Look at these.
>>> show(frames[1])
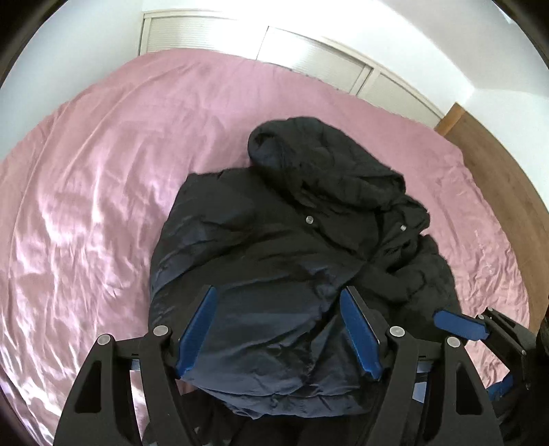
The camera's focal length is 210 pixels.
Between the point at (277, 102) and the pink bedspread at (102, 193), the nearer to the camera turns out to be the pink bedspread at (102, 193).
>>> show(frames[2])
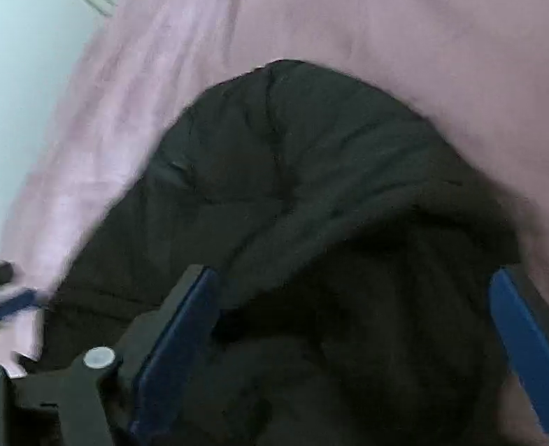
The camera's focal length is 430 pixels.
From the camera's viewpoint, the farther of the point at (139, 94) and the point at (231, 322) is the point at (139, 94).
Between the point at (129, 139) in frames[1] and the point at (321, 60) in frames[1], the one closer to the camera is the point at (129, 139) in frames[1].
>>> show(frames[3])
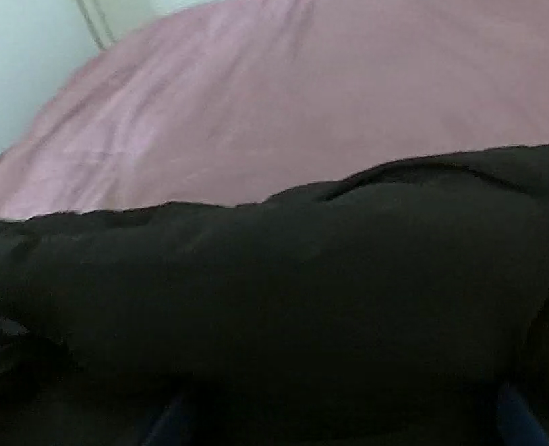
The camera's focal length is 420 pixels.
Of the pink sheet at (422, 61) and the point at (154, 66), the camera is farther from the point at (154, 66).
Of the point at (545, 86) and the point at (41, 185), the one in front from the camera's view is the point at (545, 86).
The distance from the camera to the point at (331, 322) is 4.1 in.
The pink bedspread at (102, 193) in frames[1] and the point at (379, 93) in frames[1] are 60.4 in apart.
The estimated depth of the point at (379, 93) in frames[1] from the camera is 41.8 in.
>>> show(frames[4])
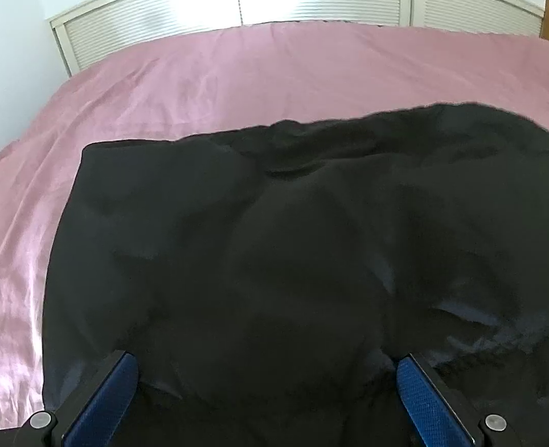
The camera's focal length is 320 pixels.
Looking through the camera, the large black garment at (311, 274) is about 5.2 in away.
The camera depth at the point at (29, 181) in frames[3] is 24.3 in.
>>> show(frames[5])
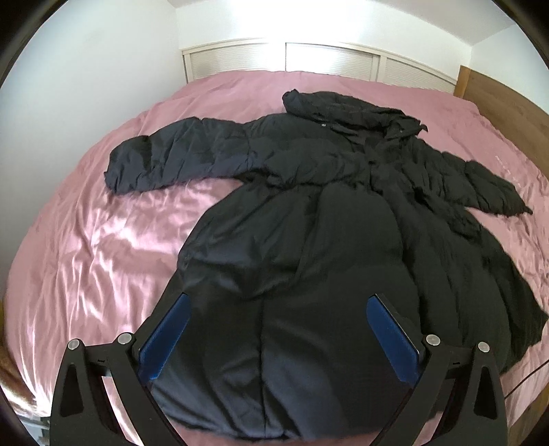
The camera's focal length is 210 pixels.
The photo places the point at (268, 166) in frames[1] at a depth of 12.8 in.
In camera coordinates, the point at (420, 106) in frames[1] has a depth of 41.6 in.
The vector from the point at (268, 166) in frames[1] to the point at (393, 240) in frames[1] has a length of 10.4 in.
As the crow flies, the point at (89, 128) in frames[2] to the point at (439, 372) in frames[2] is 31.0 in.
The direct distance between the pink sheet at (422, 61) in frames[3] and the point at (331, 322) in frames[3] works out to 19.2 in.
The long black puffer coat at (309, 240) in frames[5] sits 8.5 in from the camera.
